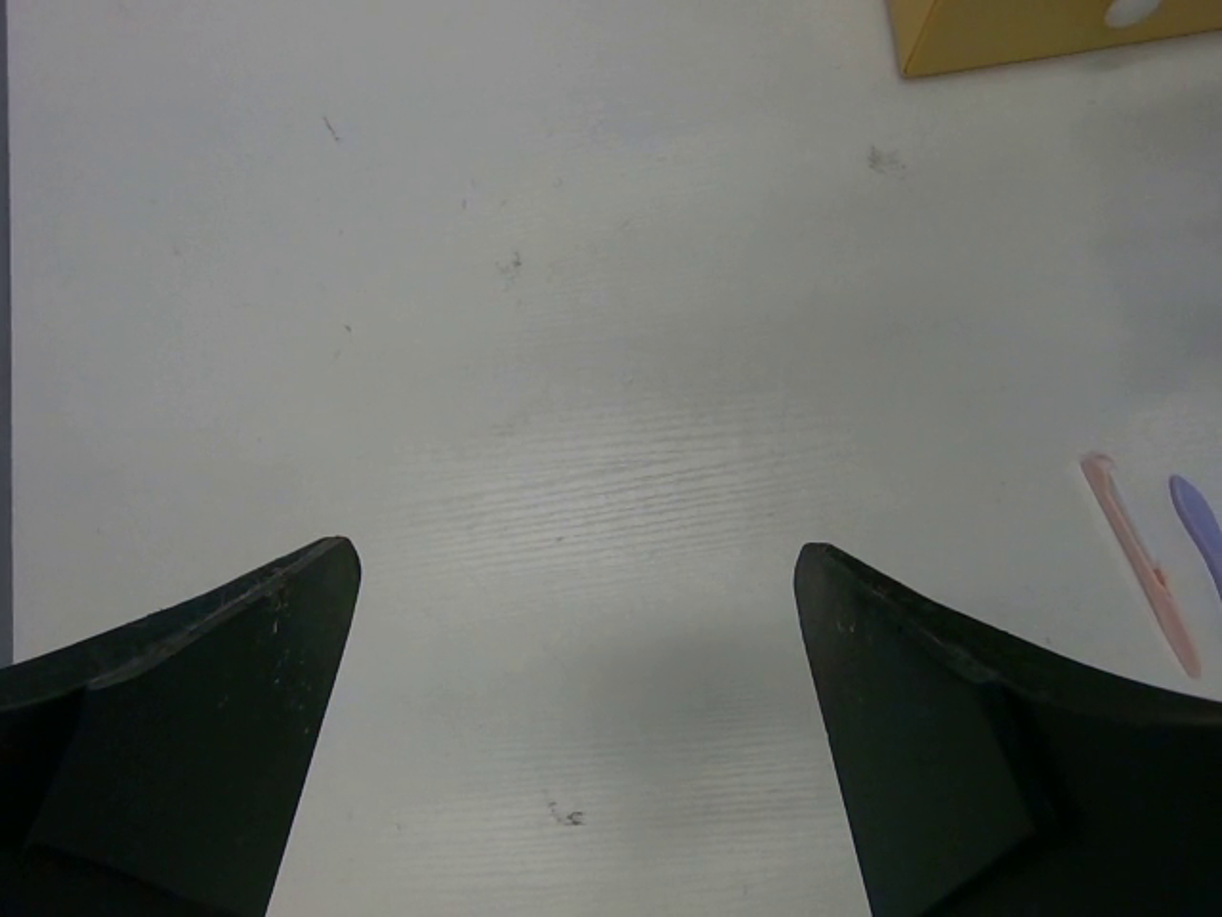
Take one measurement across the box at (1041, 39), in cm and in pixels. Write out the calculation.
True span ≈ 13.5 cm
Opposite edges: (894, 39), (1165, 39)
Span in pixels = 1165 - 894 = 271 px
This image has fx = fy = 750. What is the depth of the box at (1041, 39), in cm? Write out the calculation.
Depth = focal length · true span / span in pixels = 750 · 13.5 / 271 = 37.4 cm
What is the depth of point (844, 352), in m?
0.363
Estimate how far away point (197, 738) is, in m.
0.092
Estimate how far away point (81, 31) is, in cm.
43.4
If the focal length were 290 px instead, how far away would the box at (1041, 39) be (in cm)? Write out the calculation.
Depth = focal length · true span / span in pixels = 290 · 13.5 / 271 = 14.4 cm
